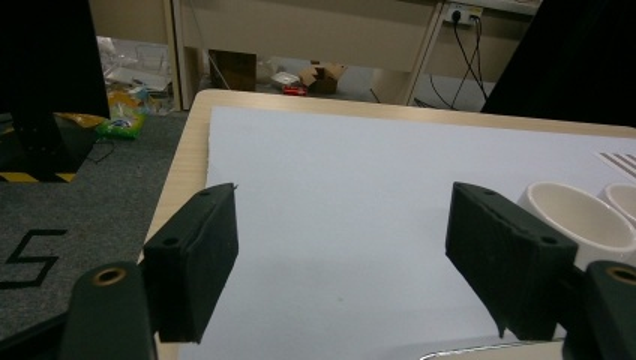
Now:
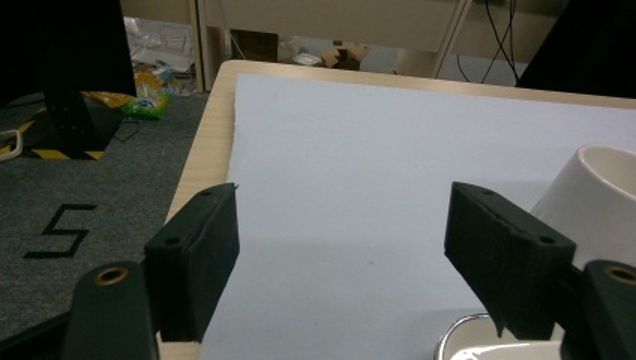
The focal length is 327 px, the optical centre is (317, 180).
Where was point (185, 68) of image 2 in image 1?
[162, 87]
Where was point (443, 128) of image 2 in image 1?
[411, 158]
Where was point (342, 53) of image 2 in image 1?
[320, 72]
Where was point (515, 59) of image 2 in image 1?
[483, 79]
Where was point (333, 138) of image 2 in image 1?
[306, 172]
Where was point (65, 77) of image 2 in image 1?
[35, 98]
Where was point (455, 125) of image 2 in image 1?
[422, 154]
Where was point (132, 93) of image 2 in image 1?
[106, 115]
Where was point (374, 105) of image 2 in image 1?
[345, 136]
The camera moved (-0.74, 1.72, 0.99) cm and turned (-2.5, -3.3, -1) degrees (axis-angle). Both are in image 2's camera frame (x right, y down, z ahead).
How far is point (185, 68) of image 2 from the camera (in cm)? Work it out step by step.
Same point in image 1: (162, 87)
Lens distortion: small
Corrected for the turn = (162, 87) rotated by (2.5, 3.3, 1) degrees = (184, 71)
Shift in y = 71 - 68 = 3 px, too small to triangulate
Depth by eye: about 172.9 cm
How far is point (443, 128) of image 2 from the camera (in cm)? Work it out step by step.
Same point in image 1: (411, 158)
Lens distortion: small
Corrected for the turn = (411, 158) rotated by (2.5, 3.3, 1) degrees = (433, 145)
Shift in y = 145 - 128 = 17 px
Pixels from centre = 145 - 180 = -35 px
Depth = (focal length * move down - pixels from centre * move ahead) / shift = (327 * 1.72 - (-35) * 0.99) / 17 = (562.44 - (-34.65)) / 17 = 597.09 / 17 = 35.1 cm
